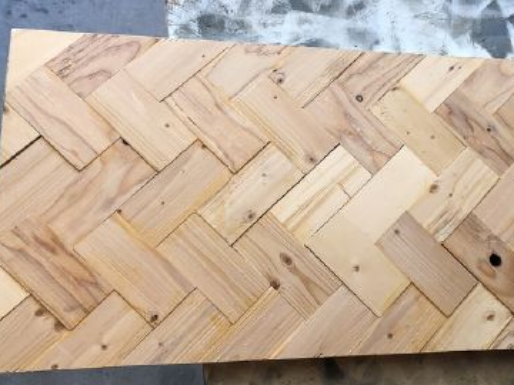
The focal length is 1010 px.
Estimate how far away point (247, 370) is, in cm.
165.1
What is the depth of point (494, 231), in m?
1.725
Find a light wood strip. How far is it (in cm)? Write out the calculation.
Location: (97, 338)
Edges: (32, 368), (140, 315)
Apparent size = sqrt((140 - 32)**2 + (368 - 315)**2) = 120 px
True size ~ 18.5 cm
Depth = focal length * true size / apparent size = 1010 * 18.5 / 120 = 155.7 cm
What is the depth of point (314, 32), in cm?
189.0
